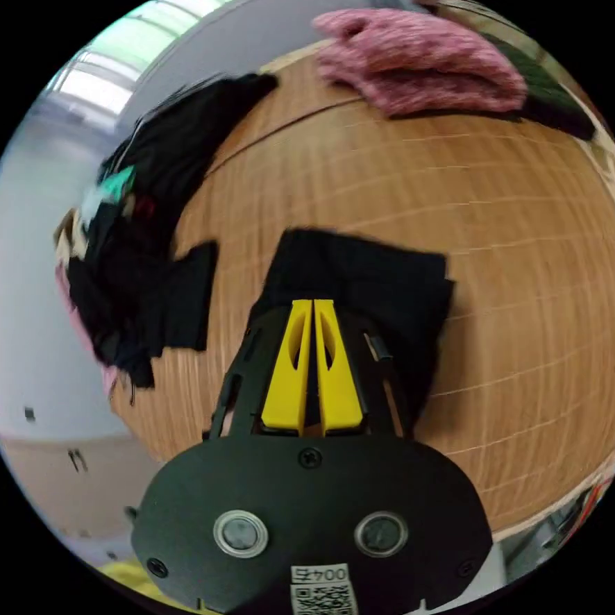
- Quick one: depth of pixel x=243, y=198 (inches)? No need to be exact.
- ~13 inches
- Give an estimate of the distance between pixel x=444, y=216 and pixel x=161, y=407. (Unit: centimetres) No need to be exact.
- ~70 centimetres
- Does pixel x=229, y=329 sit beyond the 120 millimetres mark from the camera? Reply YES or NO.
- YES
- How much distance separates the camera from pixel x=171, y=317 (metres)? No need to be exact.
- ~0.36 metres
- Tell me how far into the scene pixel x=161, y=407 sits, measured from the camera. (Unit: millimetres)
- ~393 millimetres
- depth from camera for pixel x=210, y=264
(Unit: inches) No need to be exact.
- ~13 inches
